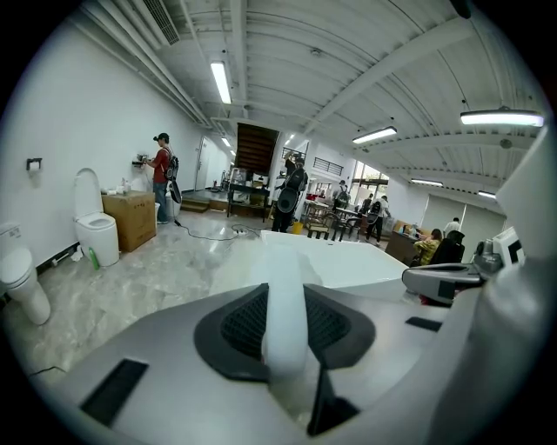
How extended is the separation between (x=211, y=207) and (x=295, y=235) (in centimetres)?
300.1

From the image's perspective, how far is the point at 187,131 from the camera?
106.79 inches

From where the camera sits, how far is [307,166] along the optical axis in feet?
11.639

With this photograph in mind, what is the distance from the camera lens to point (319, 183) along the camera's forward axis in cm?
528.1

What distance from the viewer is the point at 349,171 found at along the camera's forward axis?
5.229 meters

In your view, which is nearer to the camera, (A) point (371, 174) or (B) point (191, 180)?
(B) point (191, 180)

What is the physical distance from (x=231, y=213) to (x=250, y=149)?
2446 millimetres

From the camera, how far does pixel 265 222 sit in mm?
3383

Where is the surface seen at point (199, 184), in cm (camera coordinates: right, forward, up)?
(-303.4, 449.2, 141.1)

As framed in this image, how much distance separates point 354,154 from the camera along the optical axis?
3.654 metres

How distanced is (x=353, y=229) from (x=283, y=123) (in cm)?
397.6

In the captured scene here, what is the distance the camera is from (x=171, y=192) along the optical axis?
6.124 feet

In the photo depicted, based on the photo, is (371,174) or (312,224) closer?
(312,224)

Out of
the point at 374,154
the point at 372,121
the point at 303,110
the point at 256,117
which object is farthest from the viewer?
the point at 374,154

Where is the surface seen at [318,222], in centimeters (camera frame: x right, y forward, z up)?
(117.1, 384.1, -2.0)

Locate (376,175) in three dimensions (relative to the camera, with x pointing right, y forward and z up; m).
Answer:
(4.396, 4.960, 2.098)

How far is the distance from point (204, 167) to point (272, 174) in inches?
111.13

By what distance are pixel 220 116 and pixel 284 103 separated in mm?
1822

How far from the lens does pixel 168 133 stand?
202.2 cm

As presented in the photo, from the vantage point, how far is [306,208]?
12.225 feet

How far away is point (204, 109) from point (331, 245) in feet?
13.995

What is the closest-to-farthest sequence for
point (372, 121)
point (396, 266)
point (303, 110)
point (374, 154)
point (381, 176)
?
point (396, 266) → point (372, 121) → point (303, 110) → point (374, 154) → point (381, 176)

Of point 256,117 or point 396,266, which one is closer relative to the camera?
point 396,266
